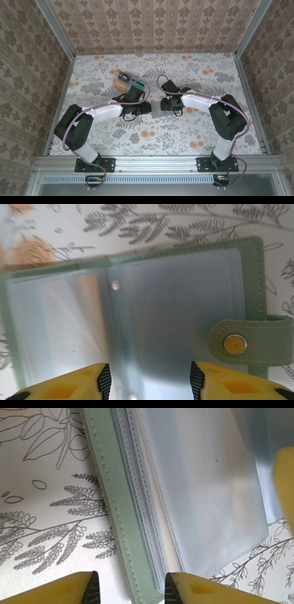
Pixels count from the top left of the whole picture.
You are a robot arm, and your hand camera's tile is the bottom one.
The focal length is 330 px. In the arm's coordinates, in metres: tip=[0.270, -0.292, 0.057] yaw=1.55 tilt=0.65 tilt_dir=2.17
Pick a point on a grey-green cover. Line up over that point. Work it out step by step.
Grey-green cover: at (99, 450)
Where the gripper would land: (75, 545)
Offset right in the picture ≈ 0.007 m
Offset up in the picture ≈ 0.037 m
Picture right, in the arm's axes = (cos(yaw), sin(yaw)) = (cos(1.55), sin(1.55)) = (0.021, 1.000)
Picture up, in the arm's axes = (-sin(yaw), cos(yaw)) = (-1.000, 0.021)
Move = offset right × picture right + offset up × picture up = 0.007 × (0.021, 1.000) + 0.037 × (-1.000, 0.021) = (-0.037, 0.008) m
Target = tip + move = (0.270, -0.292) + (-0.037, 0.008) = (0.233, -0.284) m
Length of the move = √((-0.037)² + 0.008²) = 0.038 m
Lined up to begin with (within 0.02 m)? 0.038 ≥ 0.02, so no
